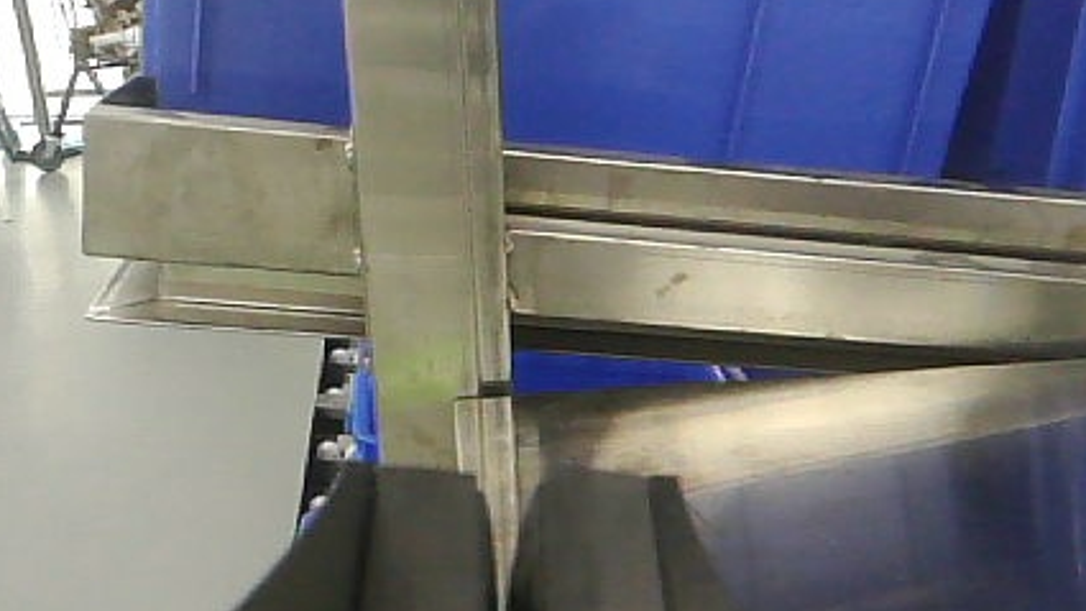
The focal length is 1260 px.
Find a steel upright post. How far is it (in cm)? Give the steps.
Pixel: (425, 106)
Endpoints: (356, 136), (499, 127)
Size in pixels = sqrt((499 - 356)**2 + (136 - 127)**2) = 143 px
Physical size ~ 5.9 cm
Distance = focal length * physical size / size in pixels = 1260 * 5.9 / 143 = 52.0 cm
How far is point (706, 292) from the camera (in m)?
0.559
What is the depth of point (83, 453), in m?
2.001
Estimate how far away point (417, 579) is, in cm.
9.5
